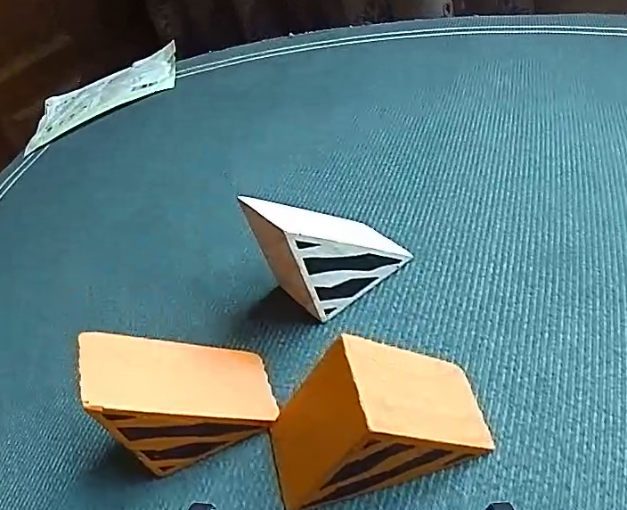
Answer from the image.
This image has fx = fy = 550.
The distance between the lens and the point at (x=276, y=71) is 37.8 centimetres.
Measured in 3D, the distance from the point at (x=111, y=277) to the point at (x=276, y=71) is 20.6 centimetres.
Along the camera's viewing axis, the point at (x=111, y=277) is 24.1 centimetres out.
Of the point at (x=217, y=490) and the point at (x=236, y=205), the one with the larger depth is the point at (x=236, y=205).
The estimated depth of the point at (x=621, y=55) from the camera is 28.7 centimetres.
